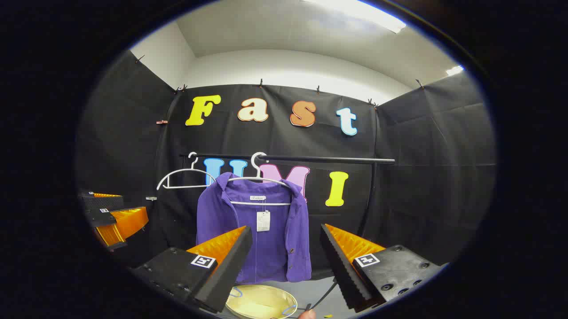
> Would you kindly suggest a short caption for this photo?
Robot grippers facing a purple garment on a rail
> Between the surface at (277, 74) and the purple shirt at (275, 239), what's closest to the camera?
purple shirt at (275, 239)
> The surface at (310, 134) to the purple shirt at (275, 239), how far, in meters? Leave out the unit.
0.828
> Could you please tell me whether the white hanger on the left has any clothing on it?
No, it is empty
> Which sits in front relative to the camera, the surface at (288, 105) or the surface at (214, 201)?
surface at (214, 201)
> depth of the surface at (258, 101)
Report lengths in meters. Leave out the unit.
1.011
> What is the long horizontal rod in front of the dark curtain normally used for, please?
It is normally used for hanging clothes on hangers.
